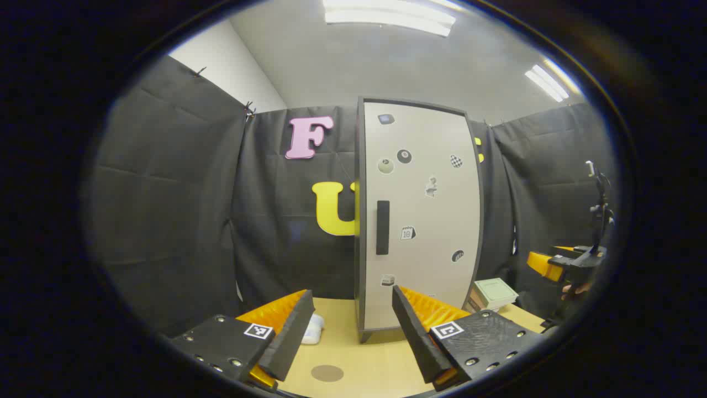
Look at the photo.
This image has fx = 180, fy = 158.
How far does the handle at (382, 227) lie from the point of view of this shot, in inches?
16.6
How far apart are the handle at (382, 227) and point (413, 299) in real space, point to point, in inches?
12.0
How far back from the lens is the cabinet at (420, 221), in inches?
17.8
Point (413, 299) and point (349, 76): how much farther off is the second one, in inches?
68.8
